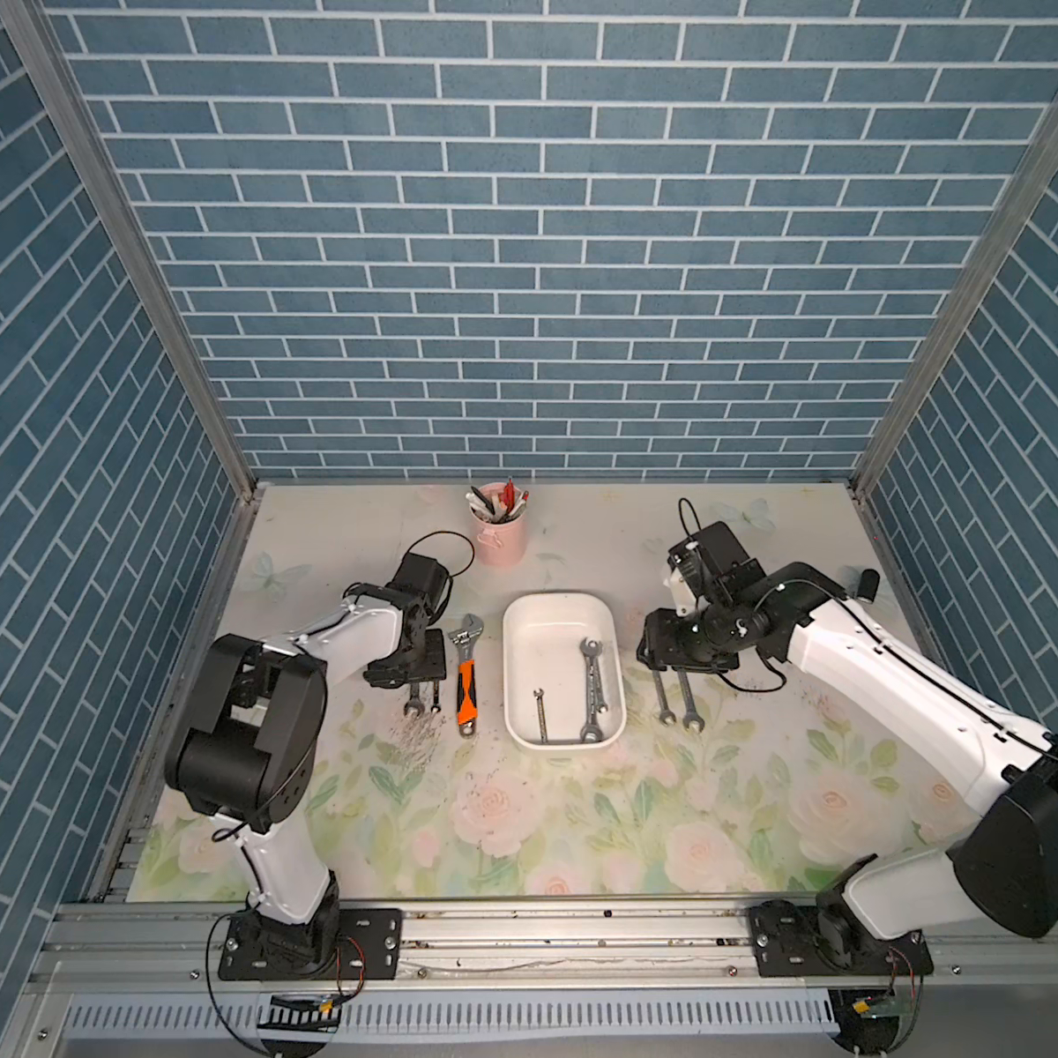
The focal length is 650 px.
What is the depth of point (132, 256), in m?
0.897
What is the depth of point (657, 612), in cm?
73.4
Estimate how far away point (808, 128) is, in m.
0.805
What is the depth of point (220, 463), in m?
1.189
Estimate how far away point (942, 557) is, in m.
1.050
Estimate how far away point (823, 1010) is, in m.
0.716
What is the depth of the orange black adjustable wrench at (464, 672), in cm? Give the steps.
Real size: about 18.6 cm
Edges: (461, 731), (468, 613)
Size in pixels = sqrt((468 - 461)^2 + (731 - 613)^2) = 118 px
Depth = focal length * real size / size in pixels = 650 * 18.6 / 118 = 102.5 cm
